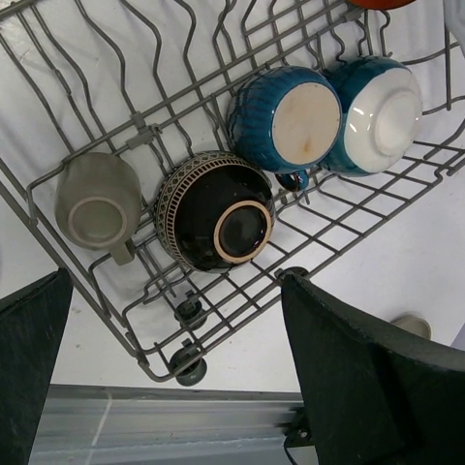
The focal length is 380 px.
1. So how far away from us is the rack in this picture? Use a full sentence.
In this image, the depth of the rack is roughly 313 mm.
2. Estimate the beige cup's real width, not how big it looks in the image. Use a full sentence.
The real width of the beige cup is roughly 58 mm.
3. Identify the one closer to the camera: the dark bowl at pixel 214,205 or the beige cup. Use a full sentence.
Of the beige cup and the dark bowl at pixel 214,205, the one nearer the lens is the beige cup.
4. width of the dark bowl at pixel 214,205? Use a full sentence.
The dark bowl at pixel 214,205 is roughly 99 mm across.
